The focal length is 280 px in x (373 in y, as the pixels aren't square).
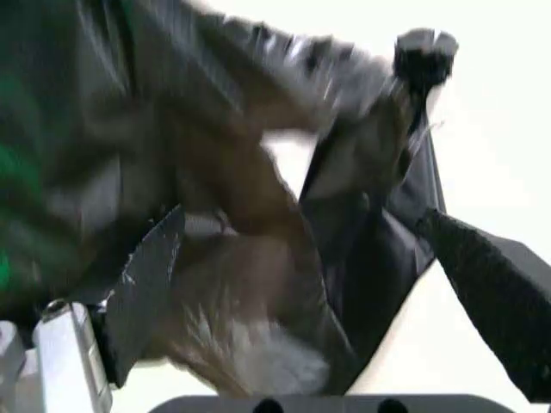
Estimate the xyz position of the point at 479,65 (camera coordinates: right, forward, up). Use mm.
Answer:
(275, 368, 142)

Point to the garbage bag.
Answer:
[258, 231]

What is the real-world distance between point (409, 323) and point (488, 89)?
25.1 cm

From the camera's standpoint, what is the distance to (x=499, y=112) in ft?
1.151

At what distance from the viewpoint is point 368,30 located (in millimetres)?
437

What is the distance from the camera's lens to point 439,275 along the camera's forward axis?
35.1cm

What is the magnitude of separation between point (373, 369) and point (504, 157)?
0.259m

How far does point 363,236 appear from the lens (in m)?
0.349

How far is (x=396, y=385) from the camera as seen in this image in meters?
0.351

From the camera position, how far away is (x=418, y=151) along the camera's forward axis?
34.6 centimetres

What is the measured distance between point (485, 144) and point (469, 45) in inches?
4.31

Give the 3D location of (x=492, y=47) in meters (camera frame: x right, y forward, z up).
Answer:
(0.290, 0.365, 0.159)

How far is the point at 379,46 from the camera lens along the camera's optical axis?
1.399 ft

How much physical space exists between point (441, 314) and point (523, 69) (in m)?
0.253

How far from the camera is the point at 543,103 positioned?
33.4 cm
